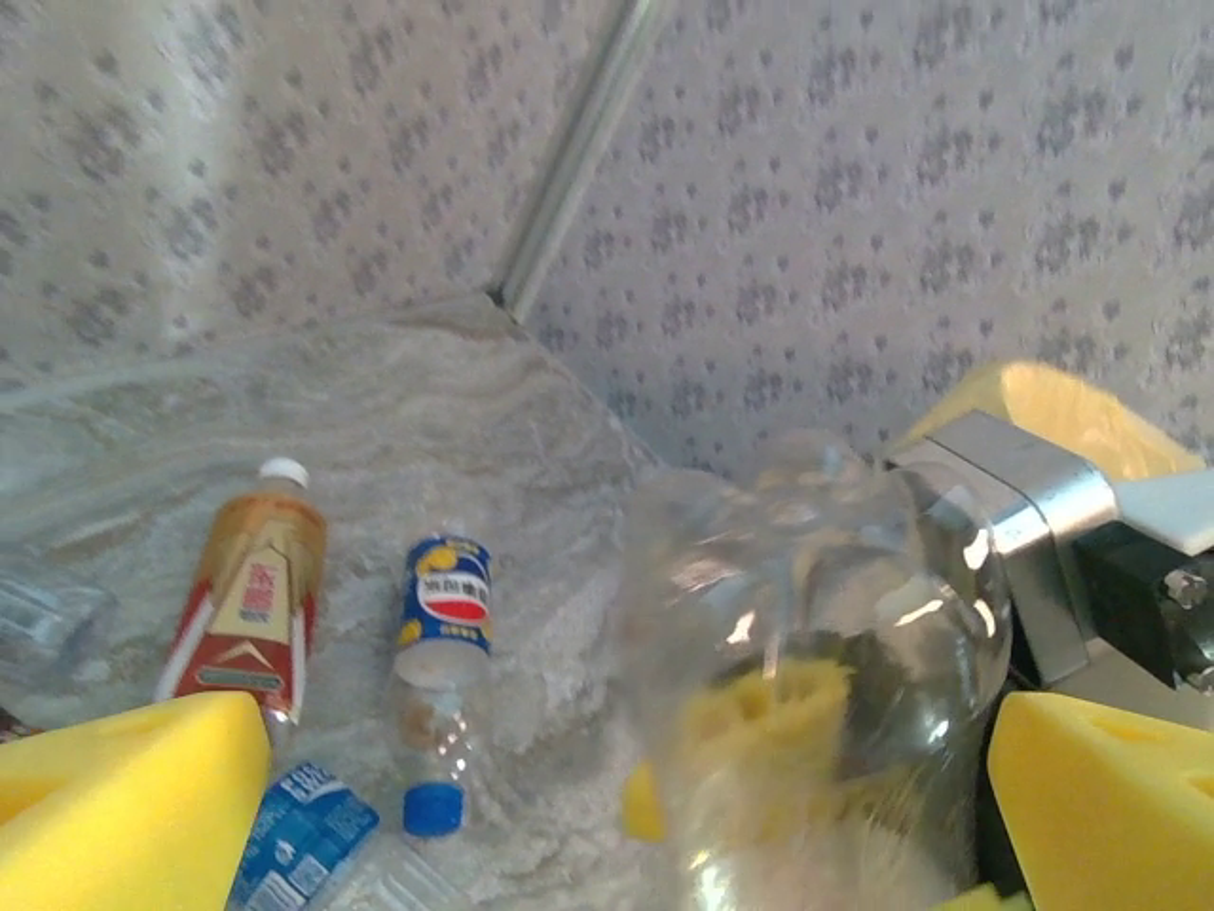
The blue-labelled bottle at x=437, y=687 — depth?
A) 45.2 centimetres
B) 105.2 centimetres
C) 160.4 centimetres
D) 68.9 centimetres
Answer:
A) 45.2 centimetres
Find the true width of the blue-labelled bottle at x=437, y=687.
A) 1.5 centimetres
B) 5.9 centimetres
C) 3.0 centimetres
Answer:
B) 5.9 centimetres
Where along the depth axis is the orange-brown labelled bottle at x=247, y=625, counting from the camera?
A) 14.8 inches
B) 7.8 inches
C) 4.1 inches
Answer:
A) 14.8 inches
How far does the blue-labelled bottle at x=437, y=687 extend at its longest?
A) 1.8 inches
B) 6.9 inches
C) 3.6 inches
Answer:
B) 6.9 inches
